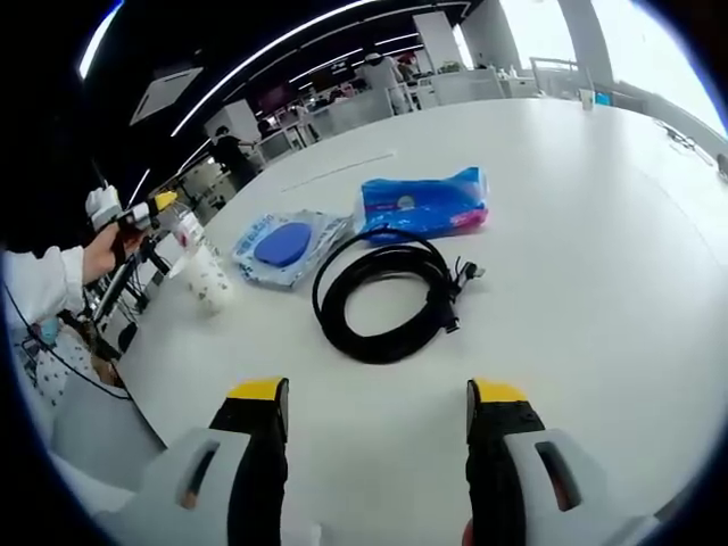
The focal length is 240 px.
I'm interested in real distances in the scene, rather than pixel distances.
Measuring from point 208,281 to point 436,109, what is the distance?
933 mm

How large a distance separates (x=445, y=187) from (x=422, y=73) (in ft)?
17.669

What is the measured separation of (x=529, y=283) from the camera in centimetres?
14.8

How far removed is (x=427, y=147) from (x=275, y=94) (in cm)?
366.5

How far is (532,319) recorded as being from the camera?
130 millimetres

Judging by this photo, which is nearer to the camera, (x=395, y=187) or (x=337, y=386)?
(x=337, y=386)

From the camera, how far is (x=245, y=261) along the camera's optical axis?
0.317 m

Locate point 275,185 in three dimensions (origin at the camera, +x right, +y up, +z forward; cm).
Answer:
(-29.6, 27.1, 63.4)

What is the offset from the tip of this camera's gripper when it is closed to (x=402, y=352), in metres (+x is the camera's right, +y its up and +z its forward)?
(0.006, 0.007, 0.019)

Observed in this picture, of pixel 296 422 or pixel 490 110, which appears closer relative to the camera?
pixel 296 422

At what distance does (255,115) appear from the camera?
11.943ft

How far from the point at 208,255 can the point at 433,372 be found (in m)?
0.283

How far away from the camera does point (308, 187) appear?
481 mm

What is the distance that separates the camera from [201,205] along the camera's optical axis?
12.150 ft

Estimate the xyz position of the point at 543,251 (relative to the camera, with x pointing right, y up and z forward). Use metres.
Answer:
(0.137, 0.020, 0.160)

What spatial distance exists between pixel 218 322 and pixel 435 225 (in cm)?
27.7

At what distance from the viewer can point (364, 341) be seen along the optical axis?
158 mm

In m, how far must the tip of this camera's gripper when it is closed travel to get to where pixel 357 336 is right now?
0.046

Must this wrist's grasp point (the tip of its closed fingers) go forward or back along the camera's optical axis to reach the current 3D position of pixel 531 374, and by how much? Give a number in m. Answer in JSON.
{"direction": "back", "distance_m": 0.020}

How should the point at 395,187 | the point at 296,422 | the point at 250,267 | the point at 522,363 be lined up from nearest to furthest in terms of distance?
the point at 522,363 < the point at 296,422 < the point at 395,187 < the point at 250,267

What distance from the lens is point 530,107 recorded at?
50.4 centimetres

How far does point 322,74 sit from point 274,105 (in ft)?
2.916

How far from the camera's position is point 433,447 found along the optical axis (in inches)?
3.99

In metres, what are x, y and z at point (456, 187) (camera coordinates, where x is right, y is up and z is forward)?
(0.085, 0.094, 0.227)

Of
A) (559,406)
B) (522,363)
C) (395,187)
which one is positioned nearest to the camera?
(559,406)

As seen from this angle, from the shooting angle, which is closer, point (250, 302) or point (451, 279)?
point (451, 279)

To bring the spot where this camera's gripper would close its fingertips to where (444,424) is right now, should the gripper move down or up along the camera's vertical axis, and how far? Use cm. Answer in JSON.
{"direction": "down", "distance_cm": 2.5}
